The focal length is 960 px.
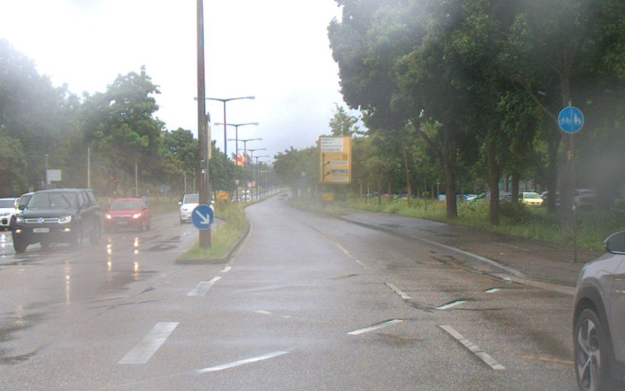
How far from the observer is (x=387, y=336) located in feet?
34.2

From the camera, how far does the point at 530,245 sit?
93.5 ft

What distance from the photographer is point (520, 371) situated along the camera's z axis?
853 cm

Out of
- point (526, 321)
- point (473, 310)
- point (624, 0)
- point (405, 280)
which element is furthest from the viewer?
point (624, 0)

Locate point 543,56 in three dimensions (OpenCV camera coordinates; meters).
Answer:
(7.26, -4.16, 30.31)

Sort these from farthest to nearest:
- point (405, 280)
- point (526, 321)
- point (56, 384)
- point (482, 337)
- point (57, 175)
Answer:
point (57, 175)
point (405, 280)
point (526, 321)
point (482, 337)
point (56, 384)

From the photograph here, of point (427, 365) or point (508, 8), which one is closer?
point (427, 365)

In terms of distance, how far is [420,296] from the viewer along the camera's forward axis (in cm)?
1499

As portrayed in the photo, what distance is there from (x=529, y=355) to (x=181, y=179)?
50.2ft

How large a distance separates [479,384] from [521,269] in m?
14.0

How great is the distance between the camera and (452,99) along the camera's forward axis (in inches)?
1553

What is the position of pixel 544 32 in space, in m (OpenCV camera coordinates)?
(6.87, -4.60, 28.57)

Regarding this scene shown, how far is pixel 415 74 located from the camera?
3917 centimetres

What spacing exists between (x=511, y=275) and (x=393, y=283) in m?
3.72

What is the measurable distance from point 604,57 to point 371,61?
44.6 feet

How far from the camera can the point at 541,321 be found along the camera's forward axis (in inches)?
465

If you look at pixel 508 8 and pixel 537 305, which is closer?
pixel 537 305

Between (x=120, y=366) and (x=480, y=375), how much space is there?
3.12m

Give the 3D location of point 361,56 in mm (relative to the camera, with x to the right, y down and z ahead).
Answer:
(2369, -6431, 46764)

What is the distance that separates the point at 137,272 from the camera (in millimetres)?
23224

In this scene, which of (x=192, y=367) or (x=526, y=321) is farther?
(x=526, y=321)

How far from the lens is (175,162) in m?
23.6

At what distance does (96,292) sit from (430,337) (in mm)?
14066
